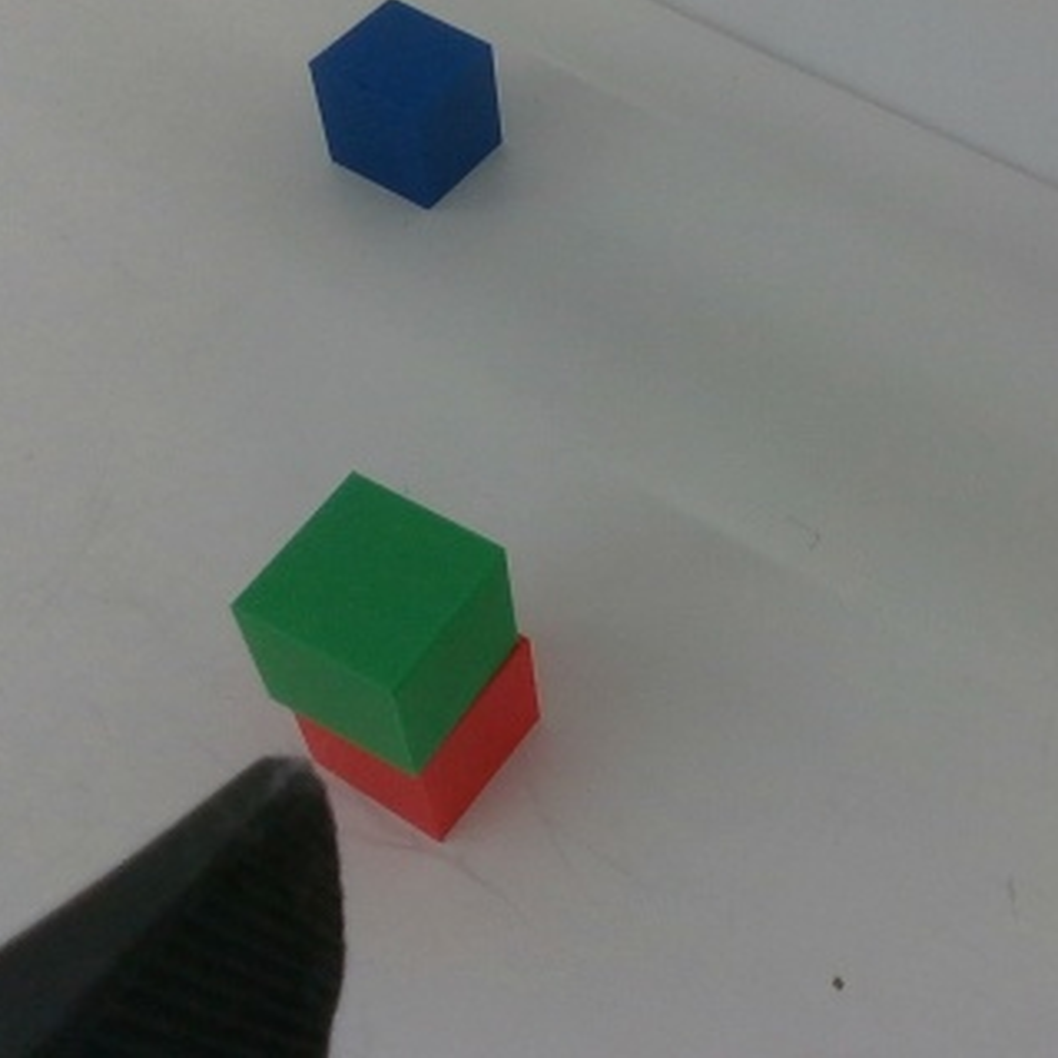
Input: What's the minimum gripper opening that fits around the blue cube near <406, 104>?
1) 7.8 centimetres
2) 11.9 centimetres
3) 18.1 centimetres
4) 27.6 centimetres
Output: 1)
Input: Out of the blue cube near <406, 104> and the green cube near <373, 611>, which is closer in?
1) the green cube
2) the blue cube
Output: 1)
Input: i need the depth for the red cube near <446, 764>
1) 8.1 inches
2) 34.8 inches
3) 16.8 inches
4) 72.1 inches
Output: 3)
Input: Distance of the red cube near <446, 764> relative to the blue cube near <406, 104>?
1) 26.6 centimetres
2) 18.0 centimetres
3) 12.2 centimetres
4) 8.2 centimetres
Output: 1)
